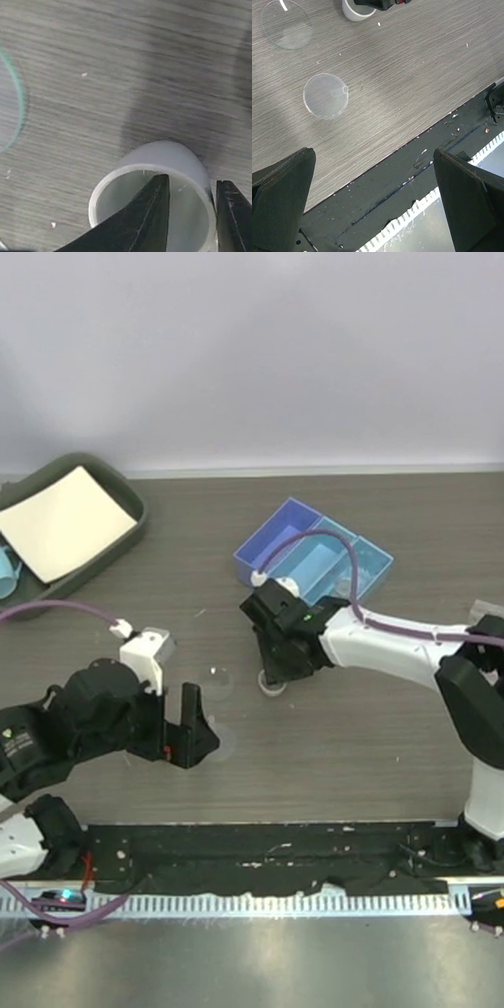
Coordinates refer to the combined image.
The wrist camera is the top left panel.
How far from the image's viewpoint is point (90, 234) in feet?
0.31

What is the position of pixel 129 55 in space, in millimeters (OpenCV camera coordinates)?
(2, -27, 155)

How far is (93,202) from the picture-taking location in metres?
0.14

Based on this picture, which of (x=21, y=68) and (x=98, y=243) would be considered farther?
(x=21, y=68)

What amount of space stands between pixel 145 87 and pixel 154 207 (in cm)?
5.9

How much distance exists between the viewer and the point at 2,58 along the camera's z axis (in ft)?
0.55

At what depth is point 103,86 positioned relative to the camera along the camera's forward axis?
0.16 metres

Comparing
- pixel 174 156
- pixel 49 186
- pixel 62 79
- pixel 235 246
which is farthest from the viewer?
pixel 49 186

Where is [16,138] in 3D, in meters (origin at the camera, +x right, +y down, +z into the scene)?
(-0.046, 0.006, 0.181)

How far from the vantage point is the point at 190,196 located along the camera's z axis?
0.15 metres

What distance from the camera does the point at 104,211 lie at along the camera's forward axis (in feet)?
0.48

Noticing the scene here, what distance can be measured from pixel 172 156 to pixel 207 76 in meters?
0.03

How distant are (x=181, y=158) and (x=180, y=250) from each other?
1.35 inches

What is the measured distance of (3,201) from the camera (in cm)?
19.8

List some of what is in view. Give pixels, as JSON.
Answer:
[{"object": "small white cup", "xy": [126, 193]}]

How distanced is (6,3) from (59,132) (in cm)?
5.4

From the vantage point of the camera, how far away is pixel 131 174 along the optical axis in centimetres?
15.3
